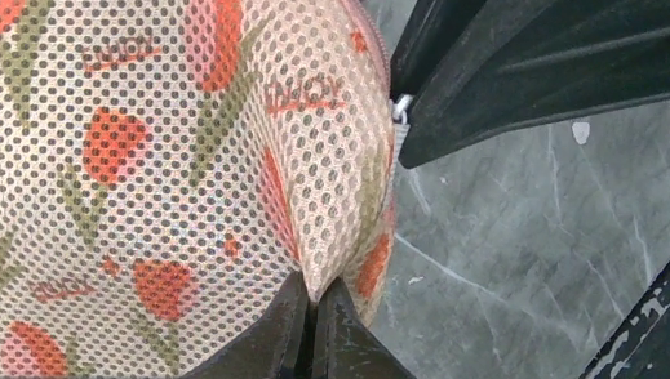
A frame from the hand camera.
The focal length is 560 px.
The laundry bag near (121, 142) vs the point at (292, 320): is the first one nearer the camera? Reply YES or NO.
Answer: NO
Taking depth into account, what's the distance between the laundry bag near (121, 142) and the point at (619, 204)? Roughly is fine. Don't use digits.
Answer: twenty-two centimetres
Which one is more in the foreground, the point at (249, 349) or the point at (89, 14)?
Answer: the point at (249, 349)
